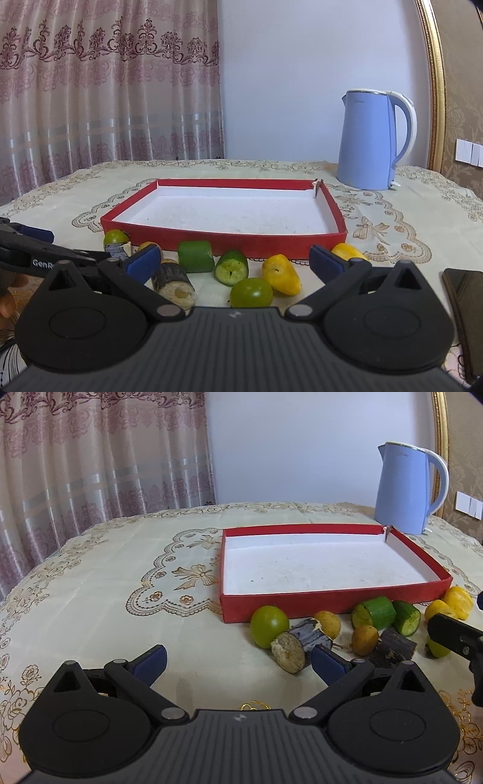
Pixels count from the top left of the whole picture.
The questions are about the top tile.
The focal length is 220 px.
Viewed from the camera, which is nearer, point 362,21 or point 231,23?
point 362,21

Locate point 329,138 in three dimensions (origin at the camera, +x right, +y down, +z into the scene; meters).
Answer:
(0.487, -0.276, 1.075)

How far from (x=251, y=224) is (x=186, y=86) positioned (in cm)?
117.9

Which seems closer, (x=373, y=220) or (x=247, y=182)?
(x=373, y=220)

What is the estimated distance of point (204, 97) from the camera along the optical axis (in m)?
1.339

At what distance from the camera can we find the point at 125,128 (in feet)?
3.340

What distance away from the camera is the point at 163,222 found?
0.325m

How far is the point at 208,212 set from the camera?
1.174 ft

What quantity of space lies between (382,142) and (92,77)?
1.166 metres

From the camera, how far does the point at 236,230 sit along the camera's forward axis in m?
0.302

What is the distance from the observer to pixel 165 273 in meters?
0.173

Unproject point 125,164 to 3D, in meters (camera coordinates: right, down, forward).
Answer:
(-0.394, -0.099, 0.735)

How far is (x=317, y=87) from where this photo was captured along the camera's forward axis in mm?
1023

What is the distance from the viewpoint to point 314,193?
39.1 centimetres

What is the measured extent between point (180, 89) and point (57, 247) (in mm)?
1288

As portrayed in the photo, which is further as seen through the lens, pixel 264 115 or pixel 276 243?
pixel 264 115

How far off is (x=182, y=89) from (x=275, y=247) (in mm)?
1254
